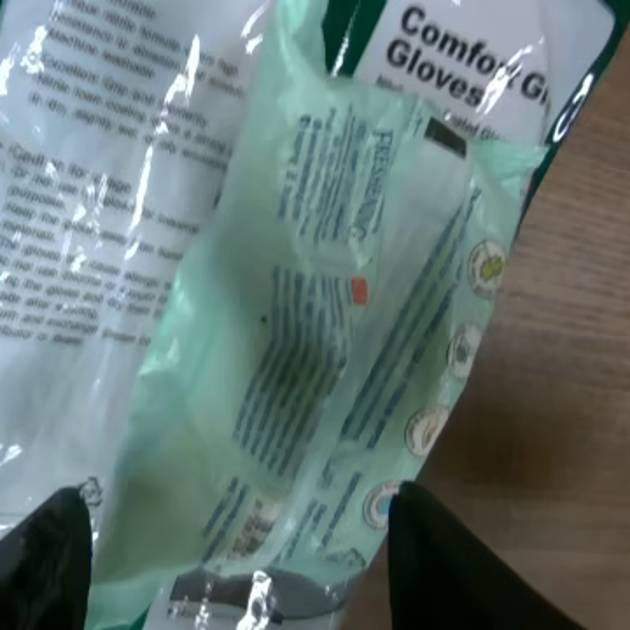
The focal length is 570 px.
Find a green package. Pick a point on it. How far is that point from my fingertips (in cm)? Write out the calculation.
Where the fingertips would meet: at (235, 517), depth ≈ 9.5 cm
Green package: at (303, 373), depth ≈ 10.7 cm
Ahead = object depth - fingertip depth = 10.7 - 9.5 = 1.2 cm
Right of the fingertips ≈ 1.3 cm
Down from the fingertips ≈ -2.3 cm
Total distance = √(ahead² + right² + down²) = √(1.2² + 1.3² + (-2.3)²) = 2.9 cm
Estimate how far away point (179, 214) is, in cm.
12.2
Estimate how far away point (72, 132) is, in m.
0.11
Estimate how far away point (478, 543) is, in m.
0.08
